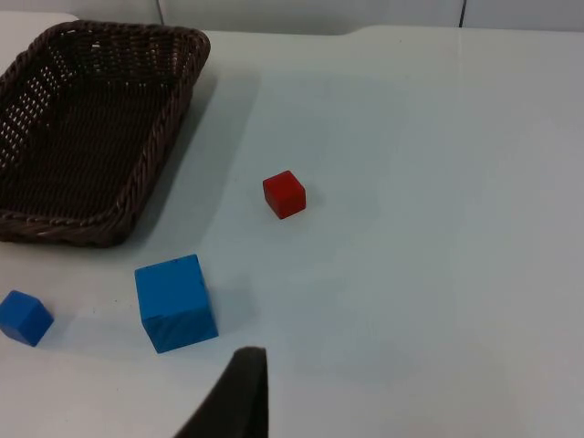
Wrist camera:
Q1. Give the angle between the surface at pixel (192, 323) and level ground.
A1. about 88 degrees

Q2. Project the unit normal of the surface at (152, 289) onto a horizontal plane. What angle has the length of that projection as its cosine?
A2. about 89 degrees

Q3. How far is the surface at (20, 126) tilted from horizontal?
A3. about 77 degrees

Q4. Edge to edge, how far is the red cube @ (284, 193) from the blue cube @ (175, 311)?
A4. about 100mm

